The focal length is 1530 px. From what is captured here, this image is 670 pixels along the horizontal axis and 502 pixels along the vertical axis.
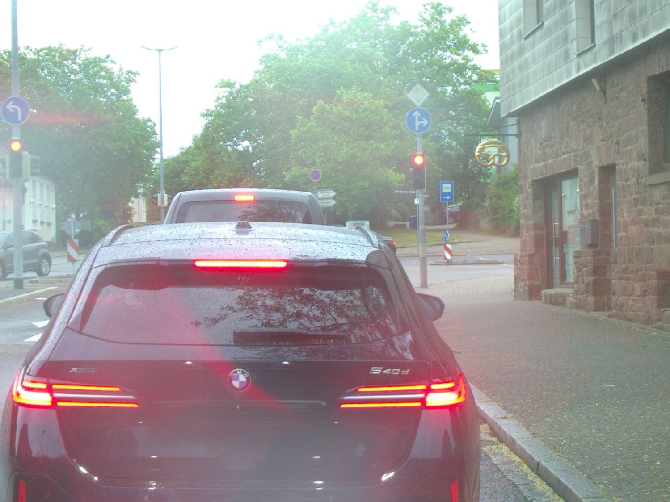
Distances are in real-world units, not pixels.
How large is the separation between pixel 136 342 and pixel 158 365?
110 mm

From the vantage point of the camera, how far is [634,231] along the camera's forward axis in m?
20.5

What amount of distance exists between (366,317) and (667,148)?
47.0 ft

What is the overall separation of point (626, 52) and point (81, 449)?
15481mm

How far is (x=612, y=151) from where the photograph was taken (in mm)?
21612

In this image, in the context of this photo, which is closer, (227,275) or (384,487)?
(384,487)

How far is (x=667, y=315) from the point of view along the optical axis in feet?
61.1

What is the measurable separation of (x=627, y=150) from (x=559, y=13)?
11.9 ft

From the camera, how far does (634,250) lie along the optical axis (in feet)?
65.9

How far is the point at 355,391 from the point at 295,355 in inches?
9.6

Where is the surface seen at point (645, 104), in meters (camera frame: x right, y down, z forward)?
(4.00, -1.88, 19.84)

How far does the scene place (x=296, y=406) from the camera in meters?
5.30

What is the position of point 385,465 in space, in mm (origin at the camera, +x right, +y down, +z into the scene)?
(173, 737, 5310)

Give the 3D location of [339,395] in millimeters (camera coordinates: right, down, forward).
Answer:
(15, 499, 5306)

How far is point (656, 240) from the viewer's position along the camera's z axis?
19.5 m

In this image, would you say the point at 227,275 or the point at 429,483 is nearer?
the point at 429,483

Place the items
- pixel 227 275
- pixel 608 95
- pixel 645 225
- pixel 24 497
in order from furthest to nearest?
pixel 608 95 > pixel 645 225 > pixel 227 275 > pixel 24 497

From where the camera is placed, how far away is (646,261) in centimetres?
1945

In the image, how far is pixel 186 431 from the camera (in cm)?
525

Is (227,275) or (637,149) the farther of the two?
(637,149)

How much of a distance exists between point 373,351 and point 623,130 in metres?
16.2

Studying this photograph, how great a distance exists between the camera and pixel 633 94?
20.4 meters

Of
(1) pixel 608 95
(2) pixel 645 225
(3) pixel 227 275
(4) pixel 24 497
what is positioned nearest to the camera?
(4) pixel 24 497
